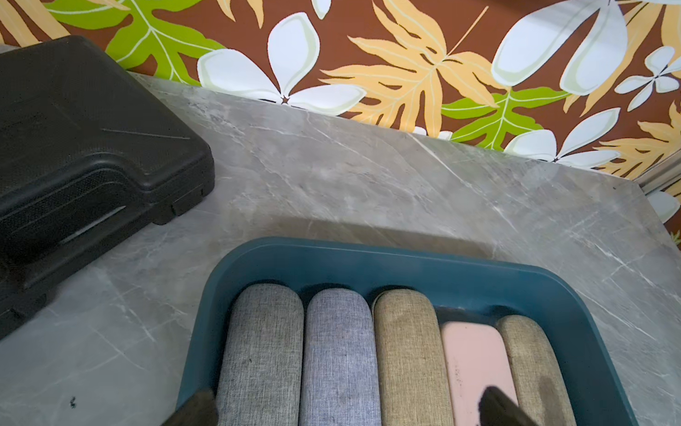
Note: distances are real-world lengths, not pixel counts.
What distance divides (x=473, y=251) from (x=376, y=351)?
201mm

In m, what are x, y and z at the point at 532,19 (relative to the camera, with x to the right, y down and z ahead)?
(0.237, -0.222, 0.390)

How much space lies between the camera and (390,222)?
380 mm

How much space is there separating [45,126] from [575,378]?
0.51 metres

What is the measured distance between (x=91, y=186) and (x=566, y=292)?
440 millimetres

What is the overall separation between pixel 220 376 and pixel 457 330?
21.0 cm

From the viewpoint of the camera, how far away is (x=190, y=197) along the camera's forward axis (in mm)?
298

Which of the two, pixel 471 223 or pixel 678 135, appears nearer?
pixel 471 223

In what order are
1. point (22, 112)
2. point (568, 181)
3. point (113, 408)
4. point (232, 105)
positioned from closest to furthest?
point (113, 408), point (22, 112), point (232, 105), point (568, 181)

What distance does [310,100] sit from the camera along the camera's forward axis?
0.47m

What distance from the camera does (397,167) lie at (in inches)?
17.12

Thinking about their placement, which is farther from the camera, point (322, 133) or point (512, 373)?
point (322, 133)

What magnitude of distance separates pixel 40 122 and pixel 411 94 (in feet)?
1.36

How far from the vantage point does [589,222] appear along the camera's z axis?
489mm

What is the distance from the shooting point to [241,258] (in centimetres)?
23.3

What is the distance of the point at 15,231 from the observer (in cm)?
22.5

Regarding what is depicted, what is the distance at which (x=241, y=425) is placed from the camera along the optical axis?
0.20 m

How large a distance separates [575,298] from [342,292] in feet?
0.76

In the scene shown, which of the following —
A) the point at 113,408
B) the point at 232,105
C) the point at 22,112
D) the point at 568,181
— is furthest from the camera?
the point at 568,181

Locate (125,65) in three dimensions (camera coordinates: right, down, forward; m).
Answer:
(-0.279, -0.179, 0.419)

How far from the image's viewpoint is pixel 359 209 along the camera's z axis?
37.9 centimetres

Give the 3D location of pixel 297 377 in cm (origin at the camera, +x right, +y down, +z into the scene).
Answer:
(-3.3, 11.8, 23.1)
